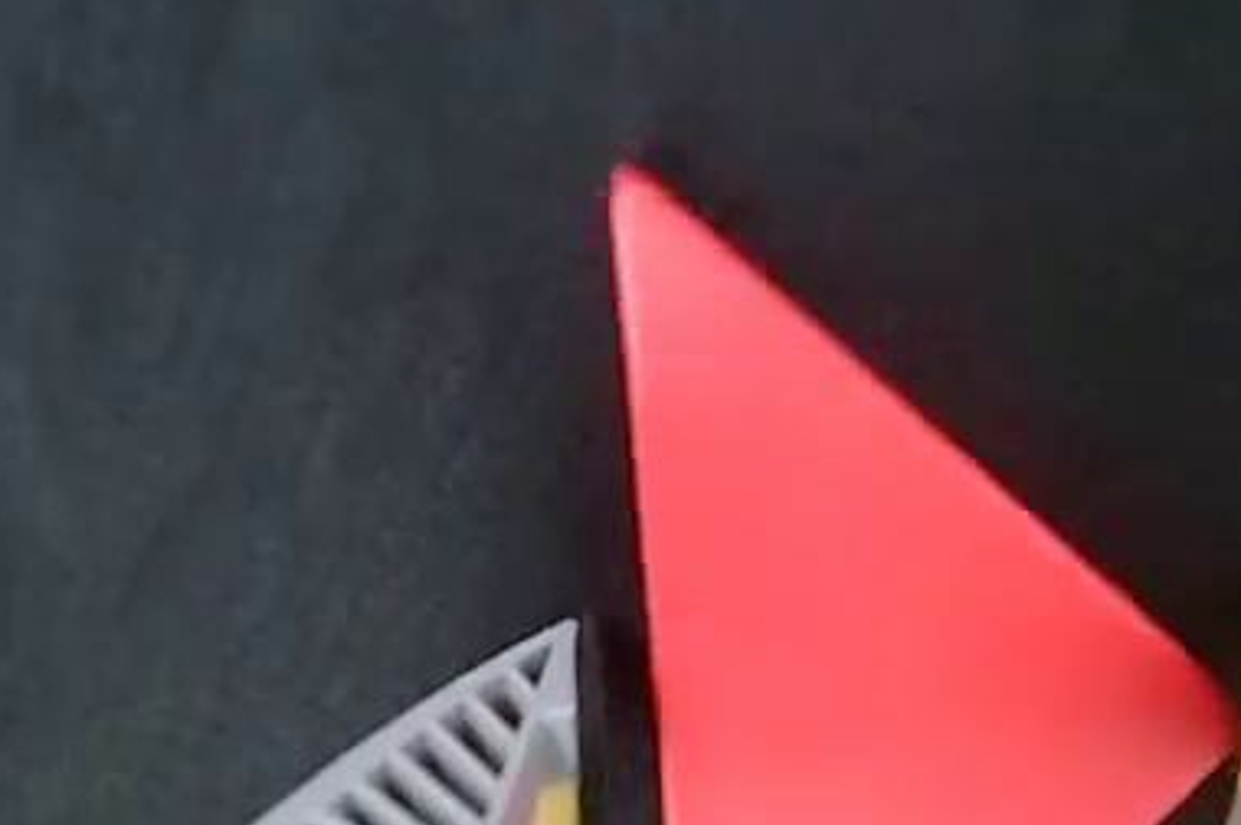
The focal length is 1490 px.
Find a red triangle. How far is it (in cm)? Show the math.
Location: (921, 721)
Edge pixels: (659, 704), (1188, 663)
Apparent size = √((1188 - 659)² + (704 - 663)²) = 531 px
Real size ≈ 4.3 cm
Depth = focal length × real size / apparent size = 1490 × 4.3 / 531 = 12.1 cm
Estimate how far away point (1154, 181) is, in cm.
11.3
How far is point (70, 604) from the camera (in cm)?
11.6
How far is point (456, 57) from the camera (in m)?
0.104
